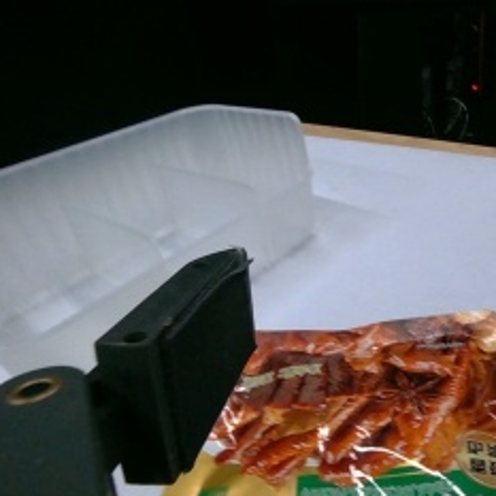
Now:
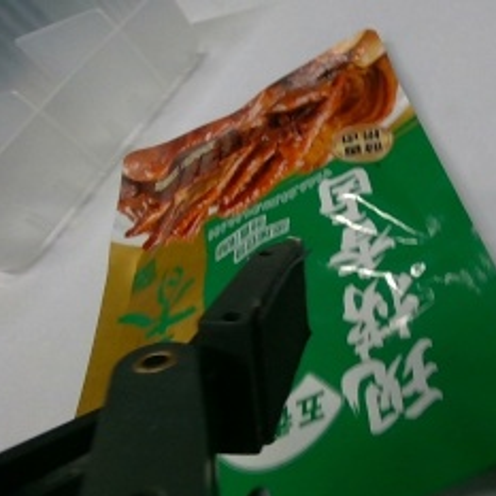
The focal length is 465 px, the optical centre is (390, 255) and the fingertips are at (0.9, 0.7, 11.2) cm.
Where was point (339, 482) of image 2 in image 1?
out of view
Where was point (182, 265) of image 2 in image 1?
out of view
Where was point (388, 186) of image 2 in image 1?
out of view
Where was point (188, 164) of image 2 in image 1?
[287, 378]
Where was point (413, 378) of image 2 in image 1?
out of view
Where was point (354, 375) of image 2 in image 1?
out of view
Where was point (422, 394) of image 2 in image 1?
out of view
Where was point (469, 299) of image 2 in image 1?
out of view
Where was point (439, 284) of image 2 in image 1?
out of view
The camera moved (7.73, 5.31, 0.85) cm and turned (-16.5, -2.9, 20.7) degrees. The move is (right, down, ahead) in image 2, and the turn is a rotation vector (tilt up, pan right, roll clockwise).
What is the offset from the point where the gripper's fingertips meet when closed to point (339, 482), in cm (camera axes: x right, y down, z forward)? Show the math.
Match in image 1: out of view, so can't triangulate
Depth ≈ 11.9 cm
Right of the camera = (x − centre x) × depth ÷ focal length = (339 − 390) × 11.9 ÷ 465 = -1.3 cm
Down from the camera = (y − centre y) × depth ÷ focal length = (482 − 255) × 11.9 ÷ 465 = 5.8 cm
Offset = (right, down, depth) − fingertips = (-1.3, 5.8, 11.9) − (0.9, 0.7, 11.2) = (-2.2, 5.1, 0.7) cm
Would the fingertips close on that exact spot? no
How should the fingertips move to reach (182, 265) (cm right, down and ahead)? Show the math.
Match in image 1: out of view, so can't triangulate
Depth ≈ 19.0 cm
Right of the camera = (x − centre x) × depth ÷ focal length = (182 − 390) × 19.0 ÷ 465 = -8.5 cm
Down from the camera = (y − centre y) × depth ÷ focal length = (265 − 255) × 19.0 ÷ 465 = 0.4 cm
Offset = (right, down, depth) − fingertips = (-8.5, 0.4, 19.0) − (0.9, 0.7, 11.2) = (-9.4, -0.3, 7.8) cm
Would the fingertips close on that exact spot? no
